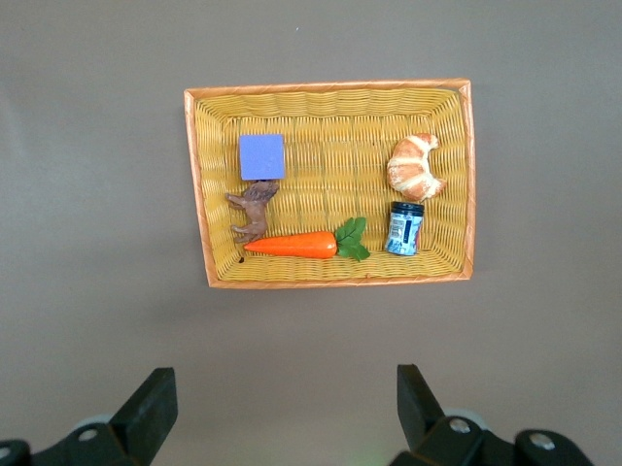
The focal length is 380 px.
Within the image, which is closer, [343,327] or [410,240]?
[410,240]

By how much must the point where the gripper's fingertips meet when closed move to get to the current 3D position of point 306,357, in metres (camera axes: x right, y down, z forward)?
(-0.001, 0.150, 0.475)

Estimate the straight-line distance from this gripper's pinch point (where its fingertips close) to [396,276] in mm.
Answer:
425

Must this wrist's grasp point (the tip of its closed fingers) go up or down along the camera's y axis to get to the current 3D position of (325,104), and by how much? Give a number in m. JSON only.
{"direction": "up", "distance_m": 0.247}

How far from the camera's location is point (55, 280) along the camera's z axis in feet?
2.03

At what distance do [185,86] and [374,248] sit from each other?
15.15 inches

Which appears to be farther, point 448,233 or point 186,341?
point 186,341

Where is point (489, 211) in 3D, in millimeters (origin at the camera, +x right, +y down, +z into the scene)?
(281, -37, 599)

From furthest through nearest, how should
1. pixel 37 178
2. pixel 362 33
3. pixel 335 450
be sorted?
pixel 335 450, pixel 37 178, pixel 362 33

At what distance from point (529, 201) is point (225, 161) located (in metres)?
0.48

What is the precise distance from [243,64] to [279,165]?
0.17 m

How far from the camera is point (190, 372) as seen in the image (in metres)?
0.64

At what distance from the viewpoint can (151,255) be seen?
0.61 m

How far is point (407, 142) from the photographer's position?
1.801 feet

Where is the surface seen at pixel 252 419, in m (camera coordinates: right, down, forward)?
(-0.108, 0.326, 0.658)

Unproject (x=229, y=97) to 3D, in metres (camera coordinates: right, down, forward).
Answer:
(-0.116, -0.190, 0.519)

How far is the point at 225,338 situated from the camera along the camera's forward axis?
634 millimetres

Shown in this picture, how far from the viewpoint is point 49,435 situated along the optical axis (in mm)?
664

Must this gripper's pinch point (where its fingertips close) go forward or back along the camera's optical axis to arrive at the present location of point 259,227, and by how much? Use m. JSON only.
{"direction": "forward", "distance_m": 0.419}

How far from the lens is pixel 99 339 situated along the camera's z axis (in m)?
0.64

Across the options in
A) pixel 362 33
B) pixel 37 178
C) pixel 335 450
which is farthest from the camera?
pixel 335 450

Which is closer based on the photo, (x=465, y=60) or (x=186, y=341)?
(x=465, y=60)

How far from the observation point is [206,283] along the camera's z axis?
618 millimetres

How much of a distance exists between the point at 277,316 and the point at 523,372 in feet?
1.43

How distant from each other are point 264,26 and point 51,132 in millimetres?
368

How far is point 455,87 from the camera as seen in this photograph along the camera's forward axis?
20.26 inches

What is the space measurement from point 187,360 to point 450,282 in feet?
1.52
